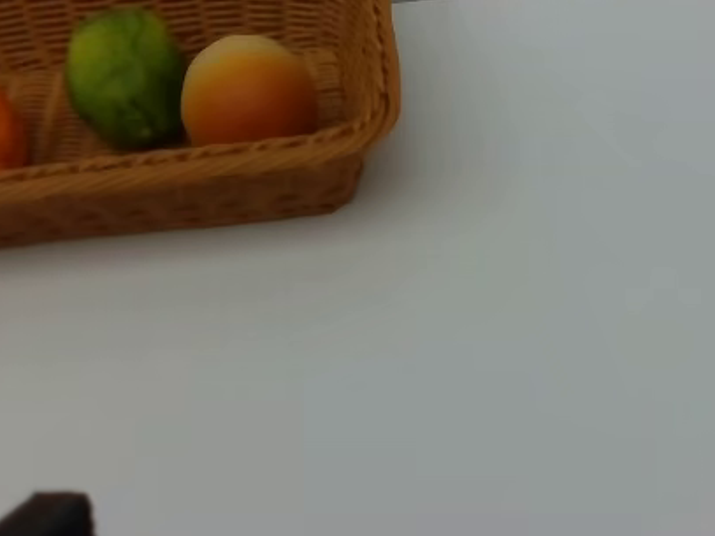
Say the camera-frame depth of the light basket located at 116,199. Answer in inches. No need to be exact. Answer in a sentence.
The light basket located at 116,199 sits 21 inches from the camera.
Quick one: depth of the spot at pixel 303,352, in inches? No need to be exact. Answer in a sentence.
The spot at pixel 303,352 sits 19 inches from the camera.
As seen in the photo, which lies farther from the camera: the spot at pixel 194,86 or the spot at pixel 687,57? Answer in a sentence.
Of the spot at pixel 194,86 and the spot at pixel 687,57, the more distant from the viewpoint is the spot at pixel 687,57.
